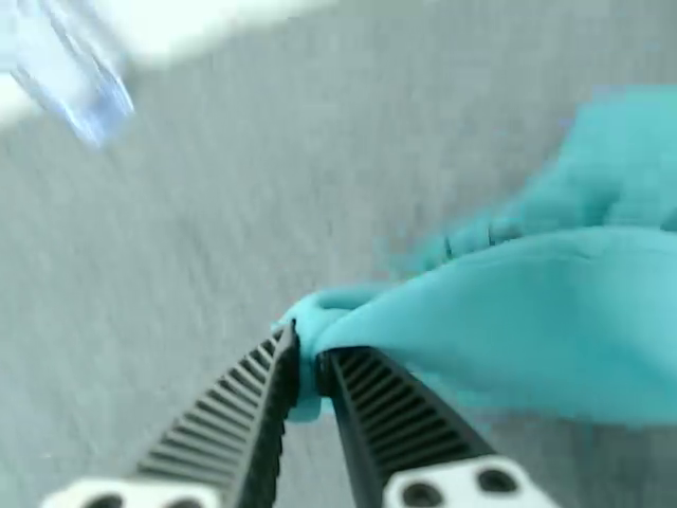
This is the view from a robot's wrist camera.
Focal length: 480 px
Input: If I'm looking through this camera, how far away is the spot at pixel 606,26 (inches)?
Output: I'd say 13 in.
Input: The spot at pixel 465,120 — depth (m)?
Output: Its depth is about 0.32 m.
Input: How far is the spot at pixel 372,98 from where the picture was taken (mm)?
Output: The spot at pixel 372,98 sits about 343 mm away.
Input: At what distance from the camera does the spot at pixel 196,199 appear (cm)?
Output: About 35 cm from the camera.
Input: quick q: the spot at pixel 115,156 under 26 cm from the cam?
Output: no
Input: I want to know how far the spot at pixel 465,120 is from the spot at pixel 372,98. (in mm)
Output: Just about 68 mm.
